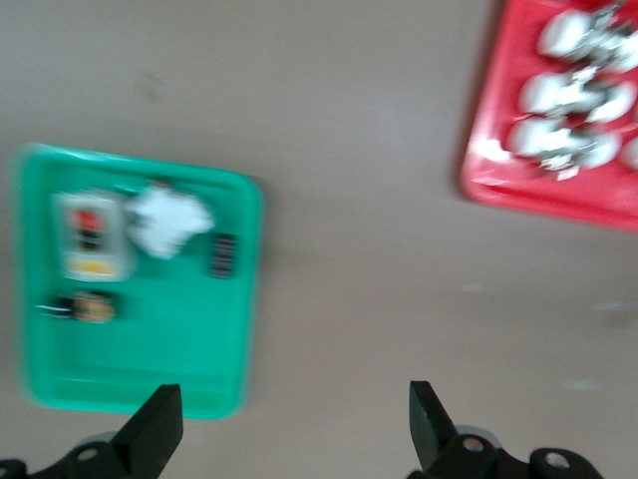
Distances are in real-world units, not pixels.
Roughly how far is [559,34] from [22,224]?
0.63 m

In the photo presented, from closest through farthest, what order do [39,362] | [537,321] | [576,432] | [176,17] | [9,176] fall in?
1. [176,17]
2. [9,176]
3. [39,362]
4. [537,321]
5. [576,432]

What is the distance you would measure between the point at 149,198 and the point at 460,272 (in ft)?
1.32

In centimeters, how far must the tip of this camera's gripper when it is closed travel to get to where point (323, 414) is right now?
44.0

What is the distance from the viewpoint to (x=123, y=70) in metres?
0.43

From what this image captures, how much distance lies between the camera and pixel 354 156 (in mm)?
470

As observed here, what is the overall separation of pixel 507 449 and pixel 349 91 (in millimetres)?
580

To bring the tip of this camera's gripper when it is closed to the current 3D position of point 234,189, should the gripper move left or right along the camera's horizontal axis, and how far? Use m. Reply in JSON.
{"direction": "left", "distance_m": 0.095}

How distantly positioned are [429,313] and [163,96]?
0.43 meters

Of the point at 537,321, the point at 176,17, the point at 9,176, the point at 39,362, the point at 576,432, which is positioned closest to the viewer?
the point at 176,17

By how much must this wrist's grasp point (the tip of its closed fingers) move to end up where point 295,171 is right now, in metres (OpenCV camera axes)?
(-0.022, -0.151, 0.307)

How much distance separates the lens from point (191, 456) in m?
0.57

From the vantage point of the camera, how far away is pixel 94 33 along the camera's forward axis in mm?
422

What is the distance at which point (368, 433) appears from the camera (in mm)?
575

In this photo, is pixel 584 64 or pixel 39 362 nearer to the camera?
pixel 584 64

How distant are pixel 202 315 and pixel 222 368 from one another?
8.3cm

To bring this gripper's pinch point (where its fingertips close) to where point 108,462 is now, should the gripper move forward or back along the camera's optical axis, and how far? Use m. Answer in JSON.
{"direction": "back", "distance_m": 0.065}

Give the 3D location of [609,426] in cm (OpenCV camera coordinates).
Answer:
(44.5, 28.3, 59.4)

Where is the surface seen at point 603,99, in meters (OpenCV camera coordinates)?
(0.313, -0.160, 0.425)

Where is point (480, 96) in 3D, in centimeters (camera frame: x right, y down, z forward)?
(19.0, -17.7, 46.0)

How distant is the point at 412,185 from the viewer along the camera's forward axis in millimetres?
483

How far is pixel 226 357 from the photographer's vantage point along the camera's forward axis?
52.9 cm

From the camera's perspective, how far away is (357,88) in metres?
0.45

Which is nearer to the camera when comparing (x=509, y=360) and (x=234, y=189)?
(x=234, y=189)

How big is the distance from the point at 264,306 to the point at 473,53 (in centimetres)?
40.2

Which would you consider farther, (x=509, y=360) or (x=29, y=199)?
(x=509, y=360)

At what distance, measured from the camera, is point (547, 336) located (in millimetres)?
549
